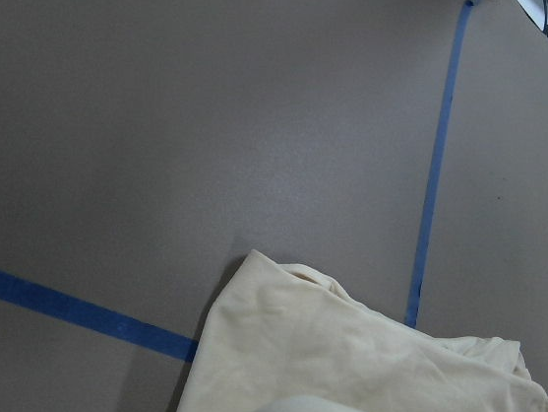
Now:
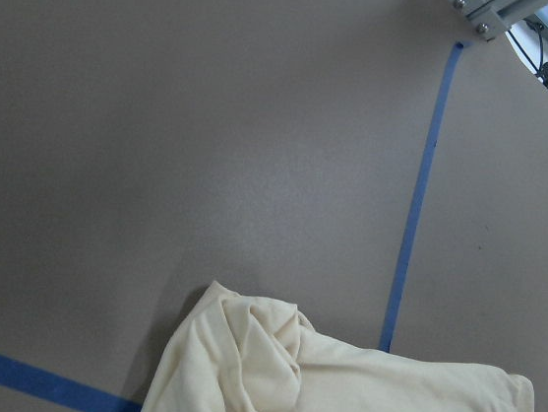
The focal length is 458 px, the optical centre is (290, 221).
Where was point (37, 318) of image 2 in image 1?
[96, 271]
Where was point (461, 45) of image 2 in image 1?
[471, 3]
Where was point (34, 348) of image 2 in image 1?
[95, 299]
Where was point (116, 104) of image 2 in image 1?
[151, 66]
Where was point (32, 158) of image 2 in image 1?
[78, 118]
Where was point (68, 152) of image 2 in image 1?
[110, 112]
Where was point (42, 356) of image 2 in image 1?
[103, 306]
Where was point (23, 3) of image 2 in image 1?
out of view
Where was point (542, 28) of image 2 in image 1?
out of view
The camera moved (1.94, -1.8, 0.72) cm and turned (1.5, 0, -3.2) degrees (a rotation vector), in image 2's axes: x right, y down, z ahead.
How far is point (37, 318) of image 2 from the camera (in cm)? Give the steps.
Match in image 1: (96, 271)
Lens distortion: small
Corrected for the turn = (96, 271) rotated by (-1.5, 0, 3.2) degrees = (93, 272)
Shift in x = 93 − 37 = 56 px
Pixels from centre = 93 − 290 = -197 px
Depth = (focal length × move right − pixels from centre × move ahead) ÷ shift = (458 × 1.94 − (-197) × 0.72) ÷ 56 = (888.52 − (-141.84)) ÷ 56 = 1030.36 ÷ 56 = 18.4 cm
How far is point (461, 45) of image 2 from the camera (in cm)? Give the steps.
Match in image 1: (471, 3)
Lens distortion: small
Corrected for the turn = (471, 3) rotated by (-1.5, 0, 3.2) degrees = (480, 28)
Shift in x = 480 − 461 = 19 px
Pixels from centre = 480 − 290 = 190 px
Depth = (focal length × move right − pixels from centre × move ahead) ÷ shift = (458 × 1.94 − 190 × 0.72) ÷ 19 = (888.52 − 136.8) ÷ 19 = 751.72 ÷ 19 = 39.6 cm
